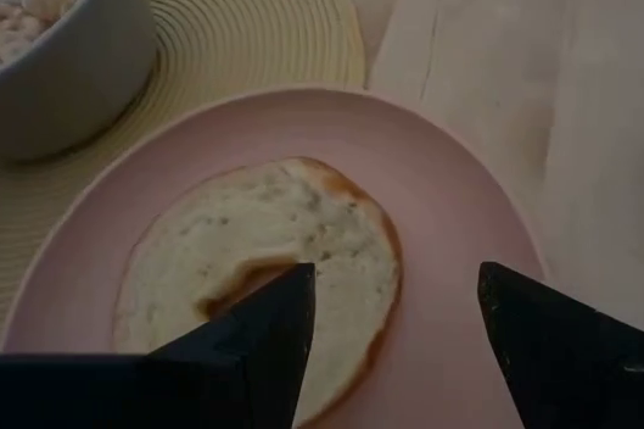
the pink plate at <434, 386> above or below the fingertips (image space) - below
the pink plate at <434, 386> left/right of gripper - right
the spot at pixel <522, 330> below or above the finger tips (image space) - below
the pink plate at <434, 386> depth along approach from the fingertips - 2 cm
